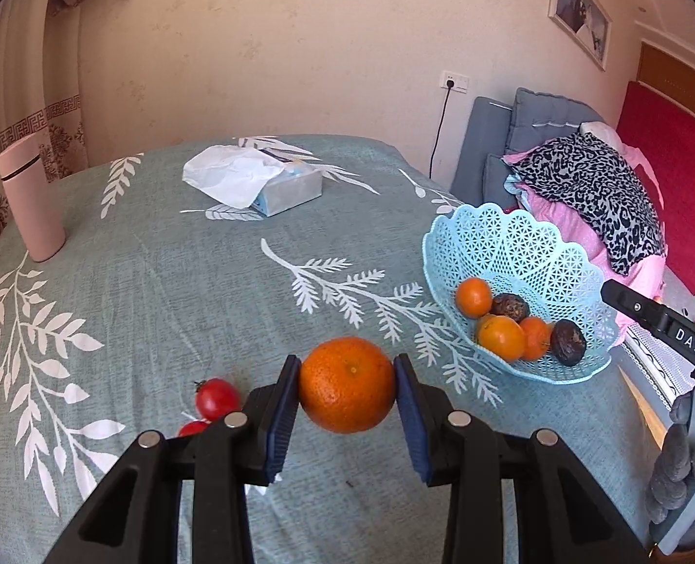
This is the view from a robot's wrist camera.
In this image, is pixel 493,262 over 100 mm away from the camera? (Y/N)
Y
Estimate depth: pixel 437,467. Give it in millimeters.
Approximately 64 mm.
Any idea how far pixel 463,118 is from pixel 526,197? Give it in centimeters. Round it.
It's about 52 cm.
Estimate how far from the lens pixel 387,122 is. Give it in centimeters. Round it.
118 cm or so.
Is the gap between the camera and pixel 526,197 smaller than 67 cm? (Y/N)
N
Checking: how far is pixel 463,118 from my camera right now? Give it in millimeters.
It's roughly 1301 mm from the lens.
